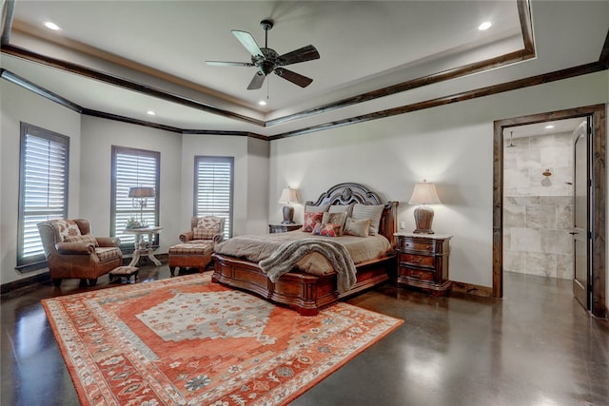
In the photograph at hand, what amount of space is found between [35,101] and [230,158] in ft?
11.1

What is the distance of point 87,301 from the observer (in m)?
3.65

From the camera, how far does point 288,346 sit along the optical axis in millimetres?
2549

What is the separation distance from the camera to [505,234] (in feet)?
19.5

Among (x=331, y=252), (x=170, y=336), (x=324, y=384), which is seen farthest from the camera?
(x=331, y=252)

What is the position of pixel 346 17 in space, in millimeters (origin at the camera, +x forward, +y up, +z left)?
(3006, 1902, -434)

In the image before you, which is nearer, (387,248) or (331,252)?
(331,252)

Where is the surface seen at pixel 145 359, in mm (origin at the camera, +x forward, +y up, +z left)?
(2311, -1237, 1256)

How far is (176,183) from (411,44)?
5.41m

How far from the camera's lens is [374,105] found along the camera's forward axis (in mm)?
4887

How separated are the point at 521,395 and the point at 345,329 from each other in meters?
1.42

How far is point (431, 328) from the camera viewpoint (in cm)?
299

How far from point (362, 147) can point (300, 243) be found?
9.10 ft

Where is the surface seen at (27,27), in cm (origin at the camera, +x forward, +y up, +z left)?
(328, 197, 310)

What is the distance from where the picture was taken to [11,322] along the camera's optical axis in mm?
2994

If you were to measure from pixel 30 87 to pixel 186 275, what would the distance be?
357cm

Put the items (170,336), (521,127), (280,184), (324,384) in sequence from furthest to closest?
(280,184) → (521,127) → (170,336) → (324,384)

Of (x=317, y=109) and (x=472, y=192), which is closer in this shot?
(x=472, y=192)

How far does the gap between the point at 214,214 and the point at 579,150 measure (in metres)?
6.49

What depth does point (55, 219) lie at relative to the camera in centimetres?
478

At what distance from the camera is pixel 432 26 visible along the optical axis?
3100 mm

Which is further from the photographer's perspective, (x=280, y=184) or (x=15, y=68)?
(x=280, y=184)

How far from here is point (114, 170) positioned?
18.8ft
